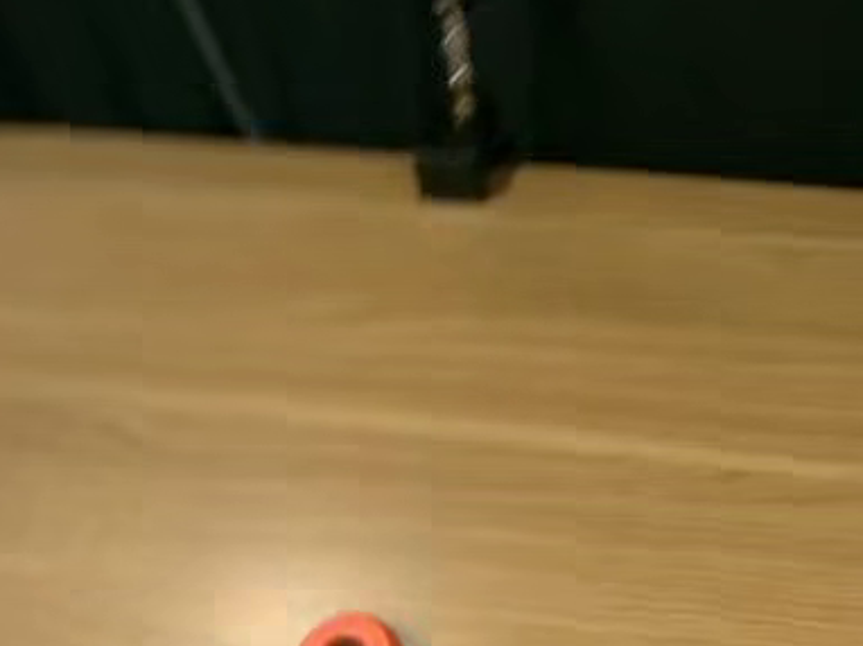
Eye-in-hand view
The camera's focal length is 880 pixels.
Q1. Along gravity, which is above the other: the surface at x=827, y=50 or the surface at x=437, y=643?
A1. The surface at x=827, y=50 is higher.

